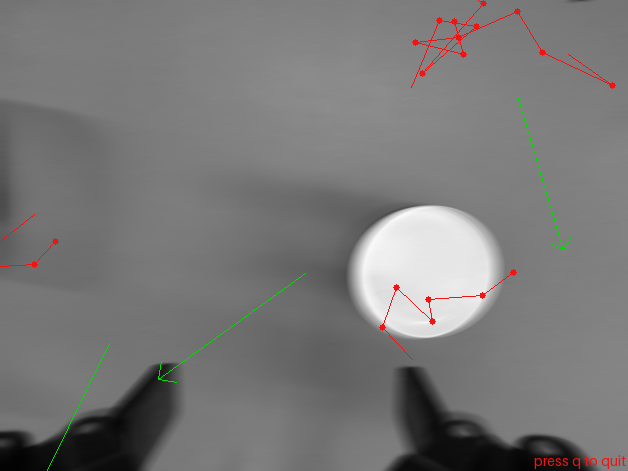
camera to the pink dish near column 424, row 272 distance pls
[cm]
52.0
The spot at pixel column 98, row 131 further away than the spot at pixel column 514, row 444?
no
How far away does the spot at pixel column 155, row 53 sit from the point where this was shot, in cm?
47.5
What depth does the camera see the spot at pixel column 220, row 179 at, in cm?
51.0
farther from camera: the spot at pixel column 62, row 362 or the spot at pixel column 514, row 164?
spot at pixel column 62, row 362
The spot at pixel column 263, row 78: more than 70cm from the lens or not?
no
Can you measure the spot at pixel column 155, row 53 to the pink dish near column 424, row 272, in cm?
45.2
